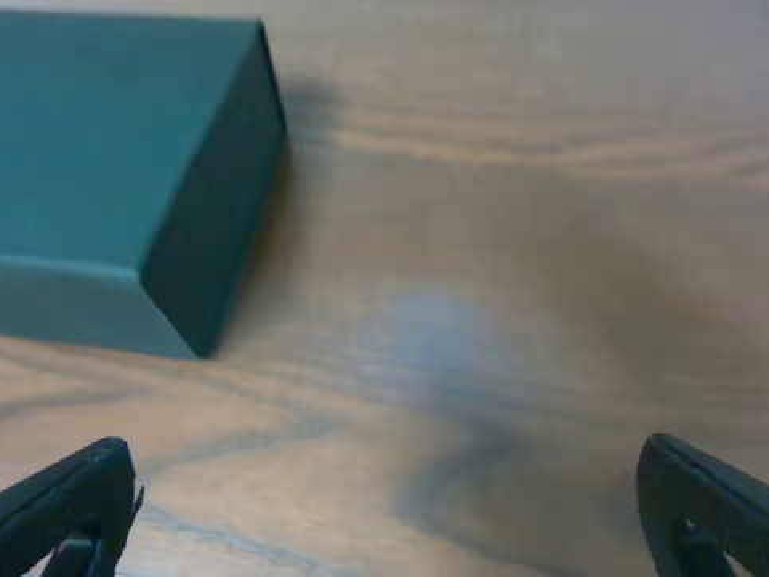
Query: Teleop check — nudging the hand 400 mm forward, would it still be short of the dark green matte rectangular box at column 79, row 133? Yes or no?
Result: no
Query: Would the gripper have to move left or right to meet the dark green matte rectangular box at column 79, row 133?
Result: left
